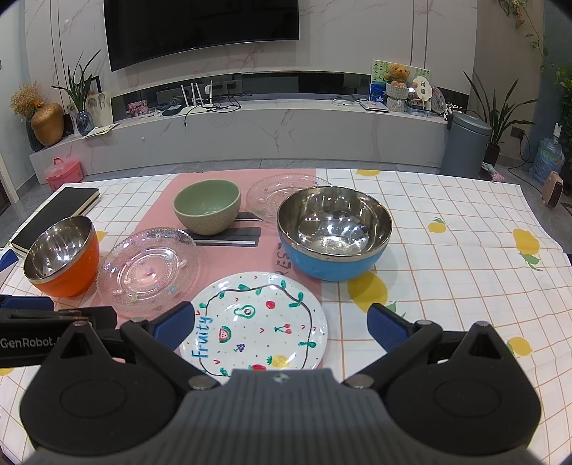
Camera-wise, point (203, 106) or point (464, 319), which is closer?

It looks like point (464, 319) is nearer.

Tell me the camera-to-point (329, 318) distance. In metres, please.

Approximately 0.28 metres.

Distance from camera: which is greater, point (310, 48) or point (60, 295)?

The more distant is point (310, 48).

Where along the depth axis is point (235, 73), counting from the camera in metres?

The camera is 1.42 metres from point (235, 73).

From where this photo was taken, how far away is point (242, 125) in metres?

Depth: 1.39 metres.

